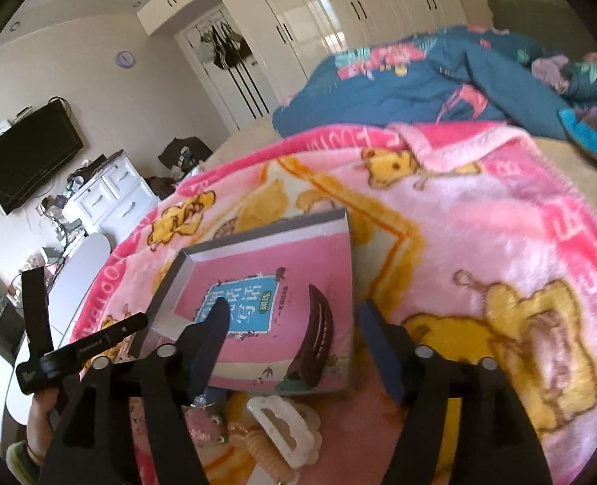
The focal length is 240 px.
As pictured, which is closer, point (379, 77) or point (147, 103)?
point (379, 77)

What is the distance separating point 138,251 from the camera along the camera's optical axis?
561mm

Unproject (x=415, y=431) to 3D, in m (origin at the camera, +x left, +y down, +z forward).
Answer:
(-0.030, 0.048, 0.042)

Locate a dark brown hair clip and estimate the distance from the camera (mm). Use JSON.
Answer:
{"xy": [315, 338], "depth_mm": 207}

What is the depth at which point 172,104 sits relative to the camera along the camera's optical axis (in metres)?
2.17

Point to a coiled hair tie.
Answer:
[266, 453]

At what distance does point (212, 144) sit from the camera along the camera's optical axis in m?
2.84

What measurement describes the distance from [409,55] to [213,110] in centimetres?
329.8

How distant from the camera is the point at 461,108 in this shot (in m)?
0.40

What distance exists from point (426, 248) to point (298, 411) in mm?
218

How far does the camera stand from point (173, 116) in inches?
86.29

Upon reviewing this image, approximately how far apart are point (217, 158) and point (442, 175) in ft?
3.44

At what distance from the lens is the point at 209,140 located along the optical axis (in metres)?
2.77

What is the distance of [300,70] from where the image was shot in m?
2.08

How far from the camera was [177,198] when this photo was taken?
0.68 meters

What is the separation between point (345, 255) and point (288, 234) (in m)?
0.10

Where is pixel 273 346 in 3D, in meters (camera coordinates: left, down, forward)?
(0.027, 0.113, 0.245)

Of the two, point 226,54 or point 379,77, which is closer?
point 379,77

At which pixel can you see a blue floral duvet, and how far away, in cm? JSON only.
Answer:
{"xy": [435, 85], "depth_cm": 38.5}

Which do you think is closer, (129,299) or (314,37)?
(129,299)

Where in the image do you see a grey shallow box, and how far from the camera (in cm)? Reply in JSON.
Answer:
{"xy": [258, 235], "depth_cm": 37.1}
